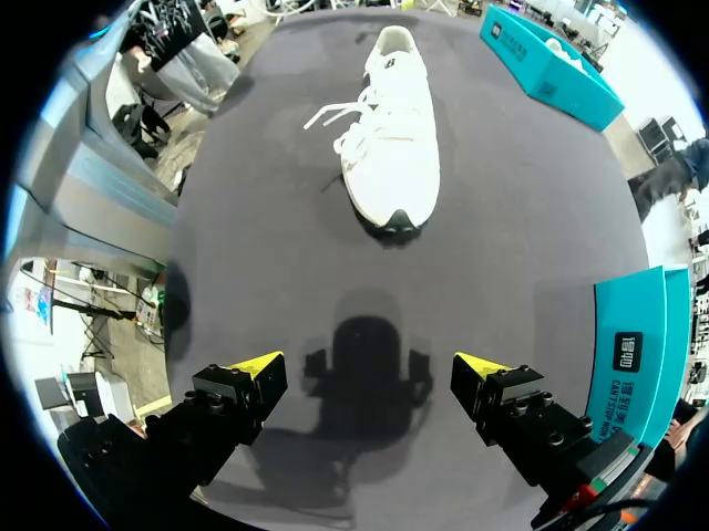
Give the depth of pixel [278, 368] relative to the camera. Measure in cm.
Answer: 9.8
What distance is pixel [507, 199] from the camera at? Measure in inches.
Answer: 10.1
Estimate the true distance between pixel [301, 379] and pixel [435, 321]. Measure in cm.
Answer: 15.5
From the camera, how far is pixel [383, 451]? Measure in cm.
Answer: 20.5
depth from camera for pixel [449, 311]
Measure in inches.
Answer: 9.2
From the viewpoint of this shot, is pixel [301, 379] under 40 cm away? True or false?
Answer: true
